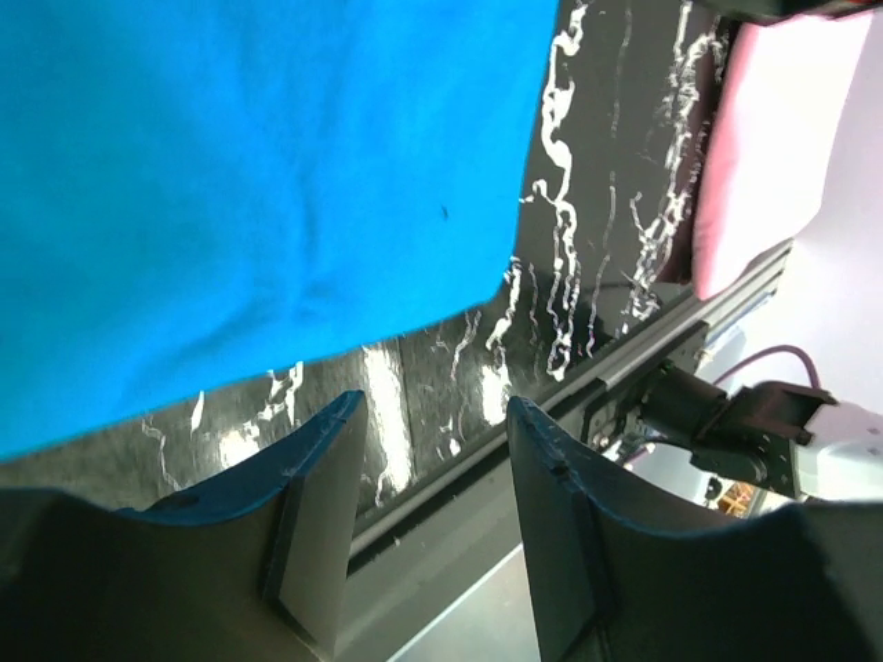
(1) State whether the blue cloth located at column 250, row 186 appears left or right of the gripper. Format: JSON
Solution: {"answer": "left"}
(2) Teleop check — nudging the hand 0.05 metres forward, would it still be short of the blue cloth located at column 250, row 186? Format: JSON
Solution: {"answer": true}
